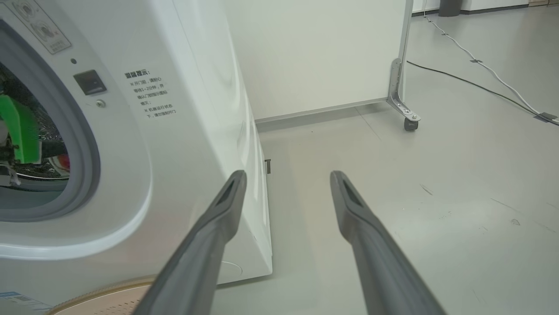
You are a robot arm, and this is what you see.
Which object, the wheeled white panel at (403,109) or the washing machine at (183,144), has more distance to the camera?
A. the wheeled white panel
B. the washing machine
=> A. the wheeled white panel
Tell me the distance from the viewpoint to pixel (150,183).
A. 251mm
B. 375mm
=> A. 251mm
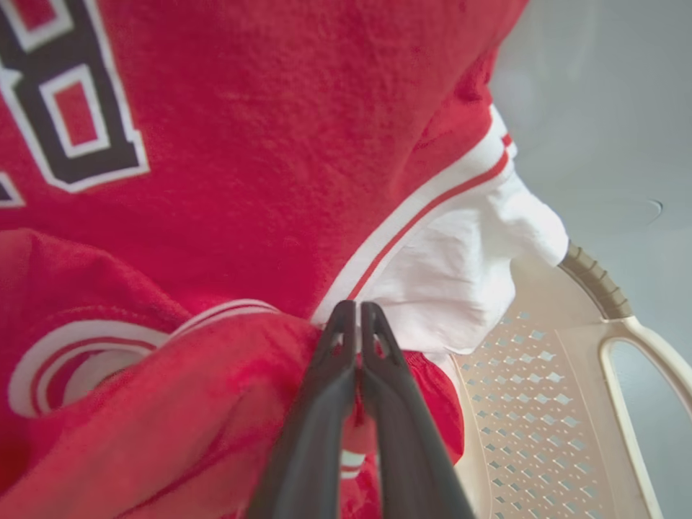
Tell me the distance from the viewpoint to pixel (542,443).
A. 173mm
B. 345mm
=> A. 173mm
